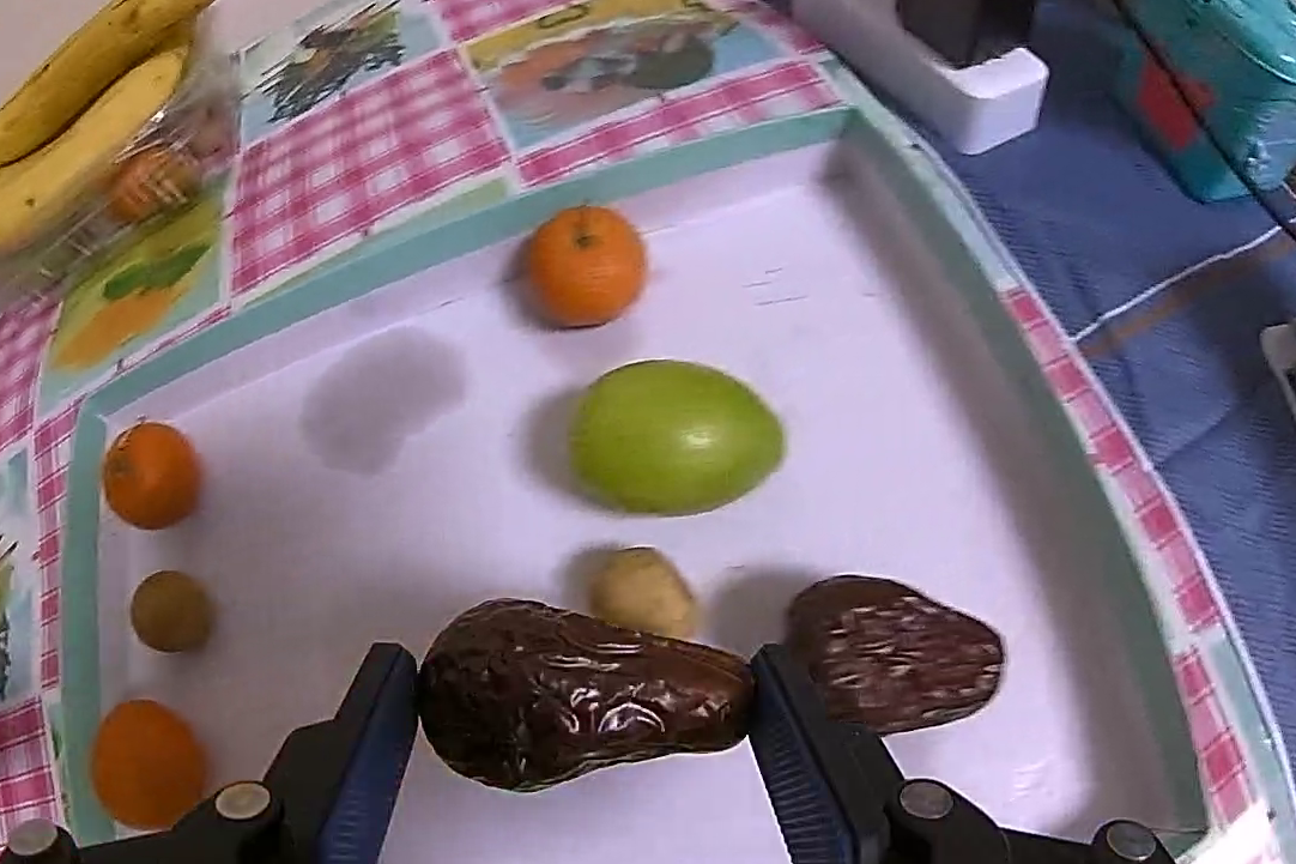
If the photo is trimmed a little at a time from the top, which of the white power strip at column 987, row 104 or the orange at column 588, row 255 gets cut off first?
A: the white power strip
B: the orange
A
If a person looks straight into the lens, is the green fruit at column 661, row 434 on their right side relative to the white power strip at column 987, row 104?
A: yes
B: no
A
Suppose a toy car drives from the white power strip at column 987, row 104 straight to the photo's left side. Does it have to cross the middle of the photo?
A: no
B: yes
B
